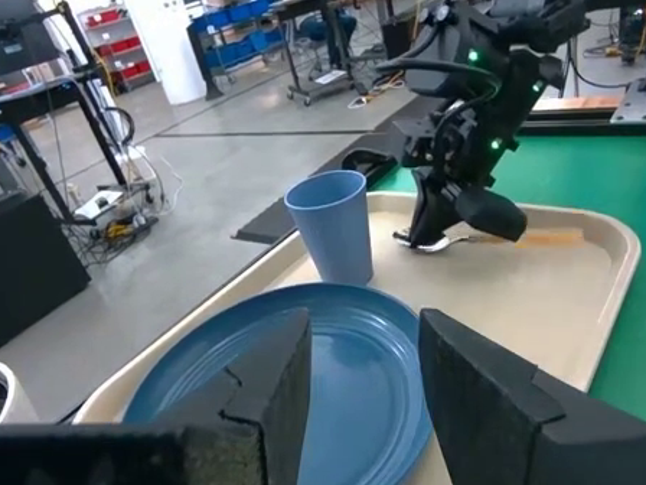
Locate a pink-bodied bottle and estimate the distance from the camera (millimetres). I don't see any pink-bodied bottle in this image.
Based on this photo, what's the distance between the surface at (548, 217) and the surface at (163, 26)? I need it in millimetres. 5062 millimetres
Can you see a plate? Yes
